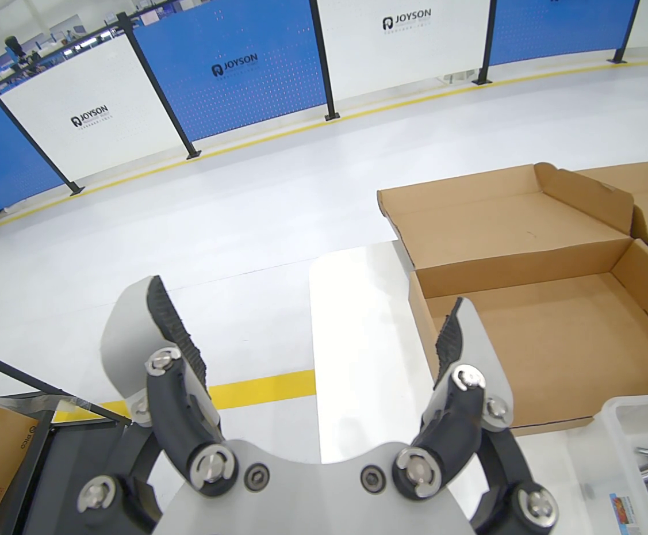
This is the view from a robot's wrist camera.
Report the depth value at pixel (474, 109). 2.358 m.
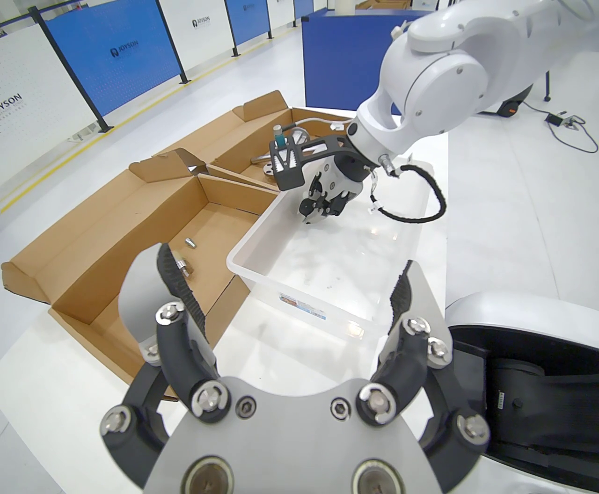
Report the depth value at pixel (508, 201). 1.224 m.
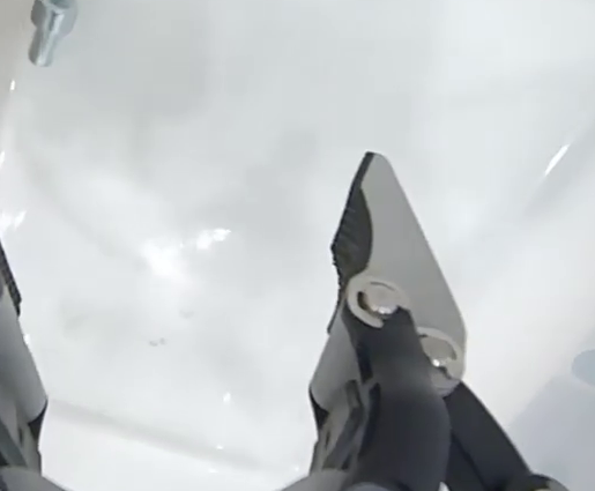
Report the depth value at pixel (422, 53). 0.166 m.
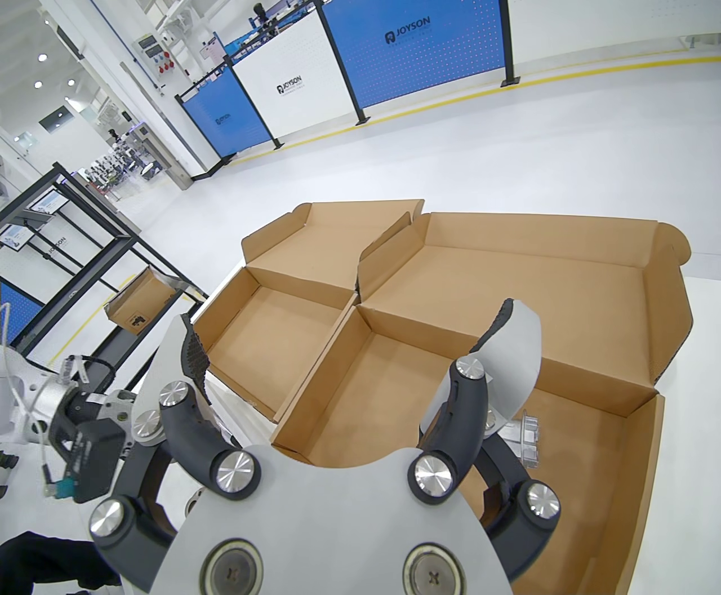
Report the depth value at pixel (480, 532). 0.049 m.
